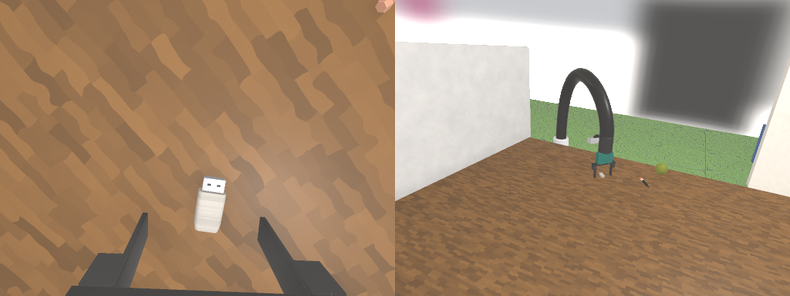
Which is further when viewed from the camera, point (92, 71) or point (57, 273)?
point (57, 273)

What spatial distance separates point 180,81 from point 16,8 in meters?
0.104

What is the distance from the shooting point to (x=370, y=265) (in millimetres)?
153

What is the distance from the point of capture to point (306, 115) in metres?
0.131

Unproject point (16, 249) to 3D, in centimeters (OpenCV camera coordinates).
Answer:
(-13.6, 7.7, 14.7)

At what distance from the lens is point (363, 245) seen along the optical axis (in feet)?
0.491

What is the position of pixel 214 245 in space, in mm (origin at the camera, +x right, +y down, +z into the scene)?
(12, 71, 148)

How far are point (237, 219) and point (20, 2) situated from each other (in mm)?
189

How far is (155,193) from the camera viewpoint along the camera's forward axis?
0.140 m

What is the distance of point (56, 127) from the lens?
0.426ft

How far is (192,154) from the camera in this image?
0.442 feet

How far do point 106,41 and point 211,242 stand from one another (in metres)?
0.149

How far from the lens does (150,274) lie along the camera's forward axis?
0.153 m

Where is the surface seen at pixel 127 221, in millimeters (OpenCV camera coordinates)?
(-50, 52, 144)

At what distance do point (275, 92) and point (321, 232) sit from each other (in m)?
0.104

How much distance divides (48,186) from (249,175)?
5.44 inches

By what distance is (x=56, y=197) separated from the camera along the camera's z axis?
140mm

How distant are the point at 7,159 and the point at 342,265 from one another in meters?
0.248

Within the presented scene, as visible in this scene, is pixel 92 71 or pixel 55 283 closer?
pixel 92 71

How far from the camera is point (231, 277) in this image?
15.4 cm
